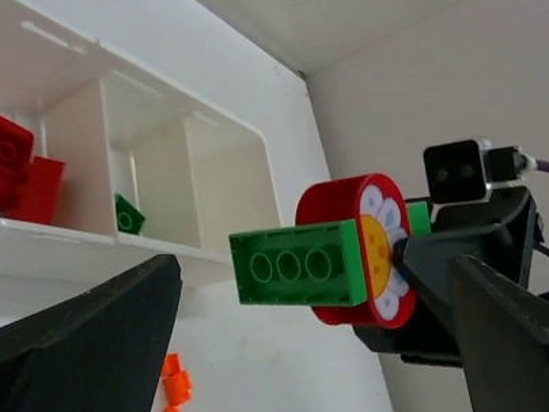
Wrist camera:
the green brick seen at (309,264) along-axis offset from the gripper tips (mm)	30
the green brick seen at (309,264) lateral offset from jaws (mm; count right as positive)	-6
